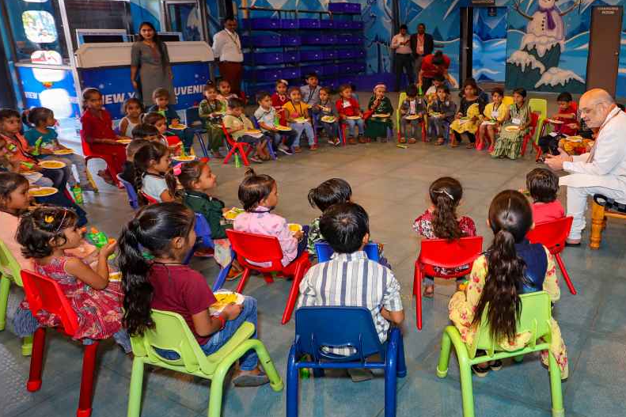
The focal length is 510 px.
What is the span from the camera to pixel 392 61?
14394 millimetres

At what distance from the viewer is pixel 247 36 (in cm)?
1255

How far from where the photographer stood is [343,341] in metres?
1.98

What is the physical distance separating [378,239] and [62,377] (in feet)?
8.44

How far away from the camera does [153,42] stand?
7.57m

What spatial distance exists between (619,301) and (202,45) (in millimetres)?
8272

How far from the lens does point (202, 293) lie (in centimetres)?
199

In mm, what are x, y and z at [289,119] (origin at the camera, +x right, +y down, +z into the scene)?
(-361, -1364, 7747)

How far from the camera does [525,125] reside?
22.2 ft

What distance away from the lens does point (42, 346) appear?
102 inches

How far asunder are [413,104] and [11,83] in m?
7.21

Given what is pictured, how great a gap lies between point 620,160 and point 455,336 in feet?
7.88

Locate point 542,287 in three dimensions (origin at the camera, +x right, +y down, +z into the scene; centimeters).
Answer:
(101, 35, 222)

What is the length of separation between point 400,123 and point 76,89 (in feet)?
17.0

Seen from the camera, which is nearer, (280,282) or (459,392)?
(459,392)

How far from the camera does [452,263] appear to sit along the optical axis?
284 centimetres

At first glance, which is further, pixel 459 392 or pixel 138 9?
pixel 138 9

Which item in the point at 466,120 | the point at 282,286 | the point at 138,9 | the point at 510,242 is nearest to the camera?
the point at 510,242

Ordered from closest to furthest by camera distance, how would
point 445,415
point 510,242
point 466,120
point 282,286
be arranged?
point 510,242
point 445,415
point 282,286
point 466,120

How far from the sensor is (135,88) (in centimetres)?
765

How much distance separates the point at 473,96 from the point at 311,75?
2712 mm

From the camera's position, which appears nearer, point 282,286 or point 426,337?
point 426,337

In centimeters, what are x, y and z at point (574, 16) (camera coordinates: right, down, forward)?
(602, -443, 1165)
